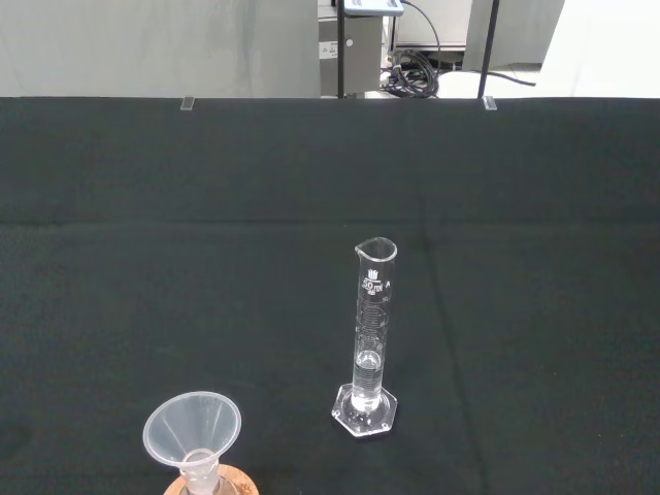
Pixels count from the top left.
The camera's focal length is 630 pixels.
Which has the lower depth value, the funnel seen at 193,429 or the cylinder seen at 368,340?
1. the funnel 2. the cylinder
1.
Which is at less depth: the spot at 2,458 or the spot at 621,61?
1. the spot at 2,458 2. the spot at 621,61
1.
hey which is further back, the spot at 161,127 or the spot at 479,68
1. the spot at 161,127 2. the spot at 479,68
2.
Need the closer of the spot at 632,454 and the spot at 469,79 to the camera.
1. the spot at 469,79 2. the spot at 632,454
2.
